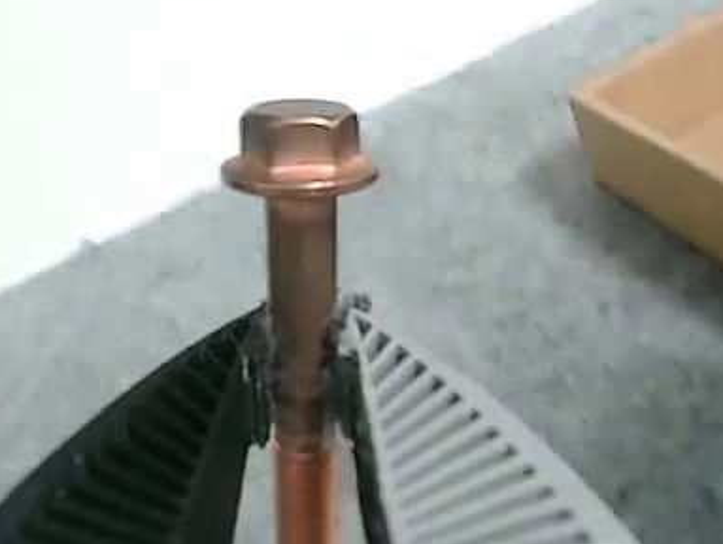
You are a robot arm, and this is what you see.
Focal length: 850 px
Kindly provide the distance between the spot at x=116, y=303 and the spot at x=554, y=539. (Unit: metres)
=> 0.362
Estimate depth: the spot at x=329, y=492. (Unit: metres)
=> 0.135
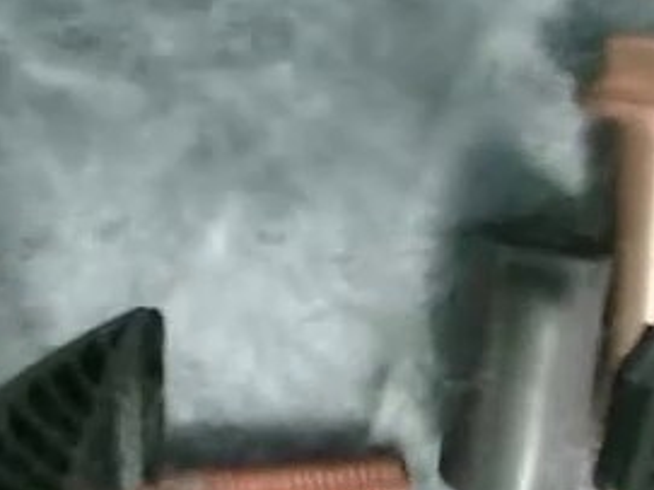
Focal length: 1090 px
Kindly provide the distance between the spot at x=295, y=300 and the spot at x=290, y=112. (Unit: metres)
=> 0.026
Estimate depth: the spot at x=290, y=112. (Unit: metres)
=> 0.147
